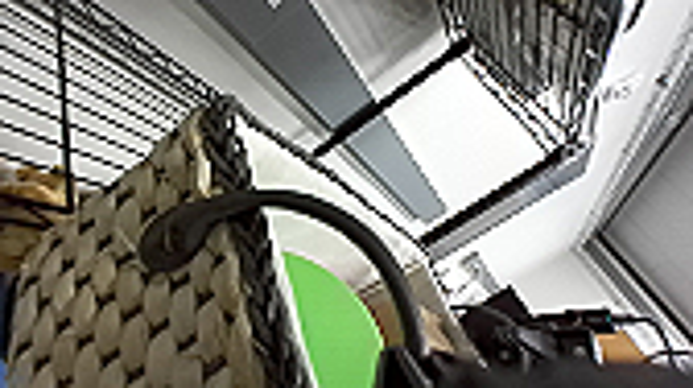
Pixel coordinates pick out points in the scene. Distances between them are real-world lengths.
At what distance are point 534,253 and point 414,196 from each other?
303.1 centimetres

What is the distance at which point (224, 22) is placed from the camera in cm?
59.5

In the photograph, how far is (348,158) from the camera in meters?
1.041

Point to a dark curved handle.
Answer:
(315, 208)

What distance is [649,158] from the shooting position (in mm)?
2483

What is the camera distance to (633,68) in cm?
135.8

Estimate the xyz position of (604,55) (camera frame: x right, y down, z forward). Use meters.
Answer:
(0.285, -0.162, 0.399)

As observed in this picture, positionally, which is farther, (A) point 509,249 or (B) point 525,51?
(A) point 509,249

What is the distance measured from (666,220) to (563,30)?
147.04 inches

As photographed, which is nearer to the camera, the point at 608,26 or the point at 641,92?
the point at 608,26

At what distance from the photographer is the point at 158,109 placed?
70.2 cm

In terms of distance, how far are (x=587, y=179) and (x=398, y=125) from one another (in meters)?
2.014

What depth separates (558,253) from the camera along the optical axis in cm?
458.3

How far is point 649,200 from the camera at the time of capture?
10.496 feet

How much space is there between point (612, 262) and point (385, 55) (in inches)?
185.54

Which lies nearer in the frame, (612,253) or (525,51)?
(525,51)

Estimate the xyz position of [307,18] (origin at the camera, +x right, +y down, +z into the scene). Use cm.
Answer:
(-5.9, -31.6, 62.8)

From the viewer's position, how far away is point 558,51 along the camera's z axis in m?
0.479
